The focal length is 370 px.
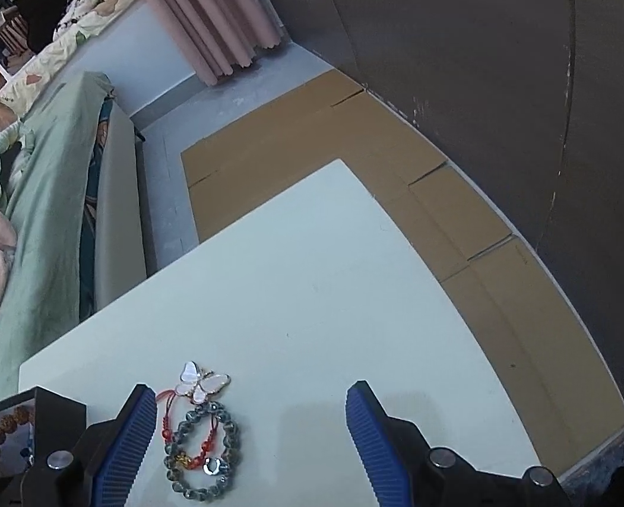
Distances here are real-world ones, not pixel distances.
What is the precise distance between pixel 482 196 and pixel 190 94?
1.40m

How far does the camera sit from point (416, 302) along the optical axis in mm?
228

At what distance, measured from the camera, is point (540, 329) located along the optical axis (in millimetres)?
582

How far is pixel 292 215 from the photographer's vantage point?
30.5cm

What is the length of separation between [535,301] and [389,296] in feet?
1.78

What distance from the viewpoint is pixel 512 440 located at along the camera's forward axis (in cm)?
16.1

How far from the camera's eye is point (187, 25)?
1229mm

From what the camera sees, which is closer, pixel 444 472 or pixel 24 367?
pixel 444 472

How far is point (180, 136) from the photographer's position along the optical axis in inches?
55.65

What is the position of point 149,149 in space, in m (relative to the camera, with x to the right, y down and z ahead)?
(-0.694, -0.475, 1.455)

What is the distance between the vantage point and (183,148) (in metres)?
1.34

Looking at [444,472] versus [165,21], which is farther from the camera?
[165,21]

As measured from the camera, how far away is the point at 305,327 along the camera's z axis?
0.25 metres

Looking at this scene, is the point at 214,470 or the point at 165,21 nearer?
the point at 214,470

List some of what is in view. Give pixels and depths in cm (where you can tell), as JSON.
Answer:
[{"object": "bracelets", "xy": [203, 450]}, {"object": "box", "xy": [37, 420], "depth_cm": 20.6}]

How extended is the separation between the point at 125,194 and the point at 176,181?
0.28 meters

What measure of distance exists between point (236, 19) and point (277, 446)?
5.301ft

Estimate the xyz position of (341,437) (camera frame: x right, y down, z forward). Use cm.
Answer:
(2.1, 10.8, 19.8)
